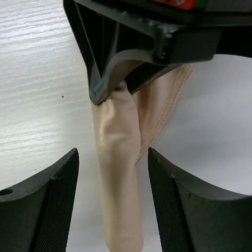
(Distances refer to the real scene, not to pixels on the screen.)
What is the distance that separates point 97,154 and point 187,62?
0.391ft

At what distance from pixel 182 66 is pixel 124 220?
0.474 ft

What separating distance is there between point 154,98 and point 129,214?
10.4 centimetres

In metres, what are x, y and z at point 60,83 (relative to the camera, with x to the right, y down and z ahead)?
(-0.057, -0.037, 0.176)

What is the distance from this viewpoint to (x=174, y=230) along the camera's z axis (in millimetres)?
90

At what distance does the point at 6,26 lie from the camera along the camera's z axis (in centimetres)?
16.1

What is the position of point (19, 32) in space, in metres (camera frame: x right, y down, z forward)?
(-0.088, -0.077, 0.164)

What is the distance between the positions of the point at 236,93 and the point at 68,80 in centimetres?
16.0

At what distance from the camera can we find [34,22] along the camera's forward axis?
165mm

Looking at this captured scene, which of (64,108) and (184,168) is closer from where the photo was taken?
(64,108)

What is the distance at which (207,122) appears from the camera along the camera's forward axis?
8.05 inches

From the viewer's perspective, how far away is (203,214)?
60 millimetres

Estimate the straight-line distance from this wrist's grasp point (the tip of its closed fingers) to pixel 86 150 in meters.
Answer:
0.048

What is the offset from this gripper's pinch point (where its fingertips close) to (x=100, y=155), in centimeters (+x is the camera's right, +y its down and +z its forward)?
(-1.0, 0.3, 1.5)

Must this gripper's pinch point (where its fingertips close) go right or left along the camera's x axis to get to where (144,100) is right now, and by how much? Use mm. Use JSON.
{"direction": "right", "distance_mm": 26}

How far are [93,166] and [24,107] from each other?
0.081m

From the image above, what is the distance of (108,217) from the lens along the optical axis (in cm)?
17.2

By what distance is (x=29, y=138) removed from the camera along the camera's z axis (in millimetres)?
178

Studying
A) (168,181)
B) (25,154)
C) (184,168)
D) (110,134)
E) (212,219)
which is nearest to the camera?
(212,219)

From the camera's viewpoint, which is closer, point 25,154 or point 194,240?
point 194,240

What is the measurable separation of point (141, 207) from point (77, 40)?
0.162 metres

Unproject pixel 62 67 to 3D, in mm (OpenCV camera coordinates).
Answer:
(-55, -50, 174)

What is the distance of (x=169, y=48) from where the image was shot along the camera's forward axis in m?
0.055

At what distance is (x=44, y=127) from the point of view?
0.179 metres

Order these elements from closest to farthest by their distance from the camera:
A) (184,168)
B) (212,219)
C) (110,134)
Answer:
(212,219), (110,134), (184,168)

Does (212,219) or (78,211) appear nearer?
(212,219)

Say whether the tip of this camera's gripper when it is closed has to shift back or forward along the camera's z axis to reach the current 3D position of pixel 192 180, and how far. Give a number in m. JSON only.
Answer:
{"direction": "back", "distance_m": 0.054}
